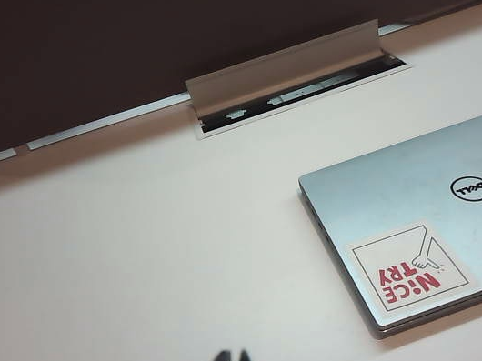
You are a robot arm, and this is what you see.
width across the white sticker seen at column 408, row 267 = 0.085 metres
